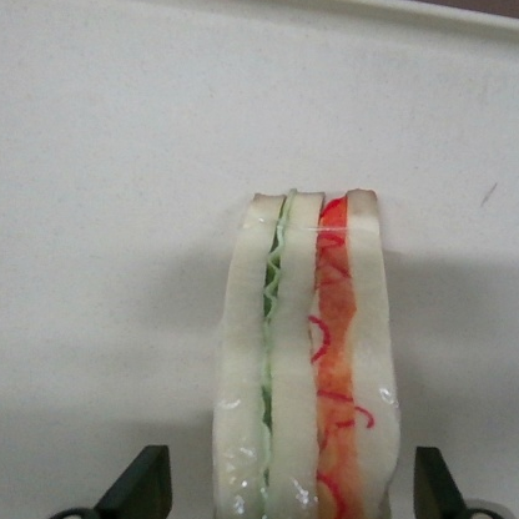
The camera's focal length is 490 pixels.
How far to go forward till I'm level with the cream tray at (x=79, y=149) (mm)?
23 mm or so.
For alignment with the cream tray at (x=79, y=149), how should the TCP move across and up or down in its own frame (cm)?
Aligning the claw with the cream tray at (x=79, y=149) in the tool frame takes 7.6 cm to the left and 10.5 cm up.
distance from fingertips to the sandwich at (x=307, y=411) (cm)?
Close to 4.7 cm.
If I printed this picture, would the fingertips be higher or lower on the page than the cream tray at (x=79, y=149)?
The fingertips are lower in the picture.
